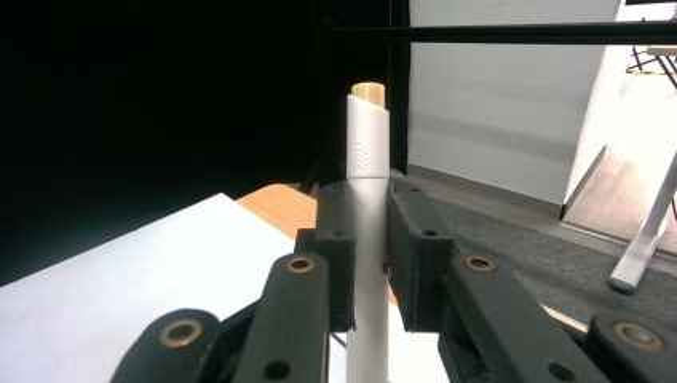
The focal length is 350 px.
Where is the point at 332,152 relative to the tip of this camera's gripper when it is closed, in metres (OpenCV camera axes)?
(-0.029, -0.162, 1.286)

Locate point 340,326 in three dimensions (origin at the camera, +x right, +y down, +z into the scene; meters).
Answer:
(0.001, 0.031, 0.079)

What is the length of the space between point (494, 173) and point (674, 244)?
0.66 meters

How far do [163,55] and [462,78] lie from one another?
3.818 ft

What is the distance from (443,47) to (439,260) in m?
1.61

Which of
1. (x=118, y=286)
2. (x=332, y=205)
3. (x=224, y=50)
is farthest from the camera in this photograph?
(x=224, y=50)

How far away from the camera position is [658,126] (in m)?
2.23

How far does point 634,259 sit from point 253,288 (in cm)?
135.2

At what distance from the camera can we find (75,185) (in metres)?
0.79

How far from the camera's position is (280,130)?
4.019 feet

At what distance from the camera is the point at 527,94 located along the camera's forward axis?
1.33 meters

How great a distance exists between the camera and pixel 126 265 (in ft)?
1.25

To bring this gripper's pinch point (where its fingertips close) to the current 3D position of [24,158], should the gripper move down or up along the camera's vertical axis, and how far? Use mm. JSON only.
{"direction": "up", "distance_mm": 73}

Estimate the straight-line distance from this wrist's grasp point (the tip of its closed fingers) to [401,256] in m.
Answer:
0.03

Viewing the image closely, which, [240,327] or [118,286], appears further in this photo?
[118,286]

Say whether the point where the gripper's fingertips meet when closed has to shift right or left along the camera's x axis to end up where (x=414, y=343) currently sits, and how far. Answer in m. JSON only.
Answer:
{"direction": "right", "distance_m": 0.051}

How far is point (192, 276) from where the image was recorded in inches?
14.09

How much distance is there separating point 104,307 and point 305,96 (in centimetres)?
105.0

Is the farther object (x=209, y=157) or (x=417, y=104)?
(x=417, y=104)

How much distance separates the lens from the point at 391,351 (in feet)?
0.88

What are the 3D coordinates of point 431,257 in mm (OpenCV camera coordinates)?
(20, 14, 74)

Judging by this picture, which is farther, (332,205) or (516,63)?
(516,63)

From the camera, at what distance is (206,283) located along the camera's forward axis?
13.73 inches

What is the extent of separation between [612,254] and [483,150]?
2.024ft

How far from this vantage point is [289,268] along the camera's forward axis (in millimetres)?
68

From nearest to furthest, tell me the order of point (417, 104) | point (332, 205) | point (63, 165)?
point (332, 205) → point (63, 165) → point (417, 104)

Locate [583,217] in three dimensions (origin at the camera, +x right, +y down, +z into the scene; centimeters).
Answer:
(102.5, 11.2, 143.8)
